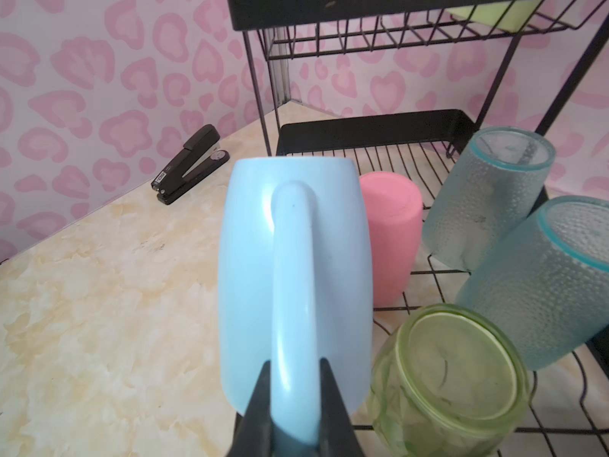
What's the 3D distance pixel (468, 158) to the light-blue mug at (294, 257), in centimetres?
21 centimetres

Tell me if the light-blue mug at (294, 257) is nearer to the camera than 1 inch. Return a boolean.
false

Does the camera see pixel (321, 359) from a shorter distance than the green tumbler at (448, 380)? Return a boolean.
true

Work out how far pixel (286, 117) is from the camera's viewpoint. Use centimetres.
59 centimetres

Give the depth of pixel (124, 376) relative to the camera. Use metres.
0.25 metres

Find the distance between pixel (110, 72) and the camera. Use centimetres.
43 centimetres

